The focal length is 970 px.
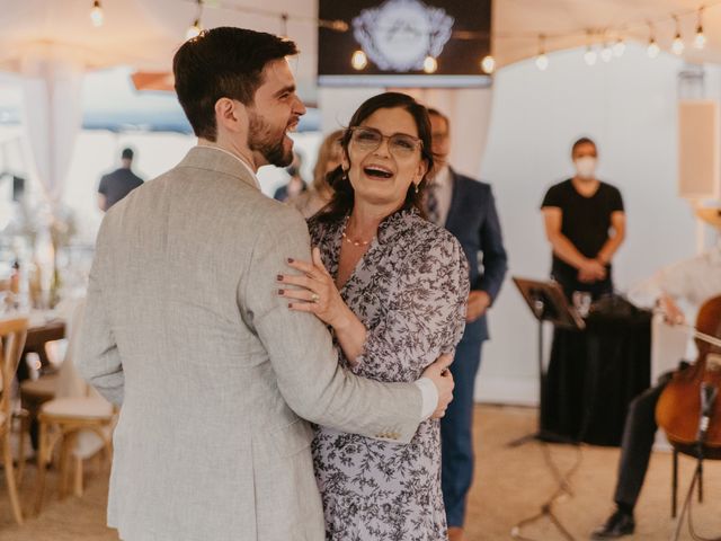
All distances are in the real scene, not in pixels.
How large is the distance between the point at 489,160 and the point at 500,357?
1568 mm

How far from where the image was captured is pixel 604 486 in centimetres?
510

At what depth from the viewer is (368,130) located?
1990 mm

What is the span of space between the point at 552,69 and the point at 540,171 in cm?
80

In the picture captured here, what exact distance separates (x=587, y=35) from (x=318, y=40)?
2158mm

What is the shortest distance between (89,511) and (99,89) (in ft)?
27.7

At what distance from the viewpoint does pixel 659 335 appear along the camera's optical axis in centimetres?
583

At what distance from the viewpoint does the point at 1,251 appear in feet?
38.9

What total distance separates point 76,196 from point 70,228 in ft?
16.5

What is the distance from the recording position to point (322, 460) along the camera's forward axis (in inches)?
73.9

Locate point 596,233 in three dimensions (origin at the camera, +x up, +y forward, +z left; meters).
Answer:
(0.24, 6.49, -1.58)

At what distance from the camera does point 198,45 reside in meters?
1.63

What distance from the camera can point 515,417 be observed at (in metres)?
6.92

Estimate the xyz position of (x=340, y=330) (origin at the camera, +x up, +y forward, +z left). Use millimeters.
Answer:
(-107, 1717, 35)

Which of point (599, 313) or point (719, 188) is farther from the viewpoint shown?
point (719, 188)

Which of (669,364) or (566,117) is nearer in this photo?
(669,364)

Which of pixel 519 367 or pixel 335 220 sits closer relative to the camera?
pixel 335 220

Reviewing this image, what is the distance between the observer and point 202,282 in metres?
1.57

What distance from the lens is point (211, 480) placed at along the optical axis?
5.34ft

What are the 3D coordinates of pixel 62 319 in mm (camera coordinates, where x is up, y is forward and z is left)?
(-277, 5488, 1685)

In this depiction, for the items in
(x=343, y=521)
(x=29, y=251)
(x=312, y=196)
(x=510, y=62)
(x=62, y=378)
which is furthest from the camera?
(x=29, y=251)

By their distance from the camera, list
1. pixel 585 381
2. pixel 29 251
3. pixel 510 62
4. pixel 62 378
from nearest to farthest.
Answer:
1. pixel 62 378
2. pixel 585 381
3. pixel 510 62
4. pixel 29 251

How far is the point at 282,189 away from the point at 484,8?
108 inches
